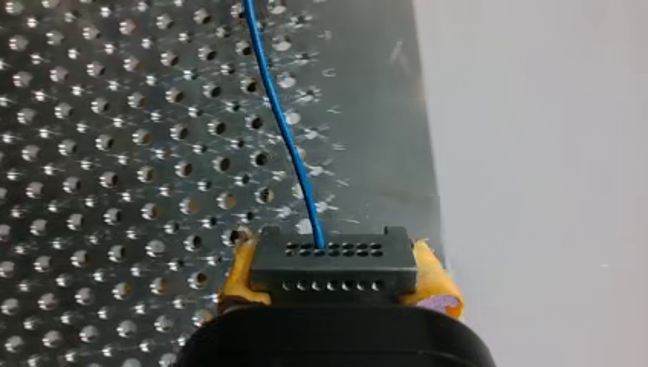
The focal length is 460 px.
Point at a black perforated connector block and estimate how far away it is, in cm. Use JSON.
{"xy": [361, 271], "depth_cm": 12.1}
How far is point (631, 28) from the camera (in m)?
0.253
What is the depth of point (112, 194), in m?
0.247
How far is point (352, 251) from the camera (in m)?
0.128
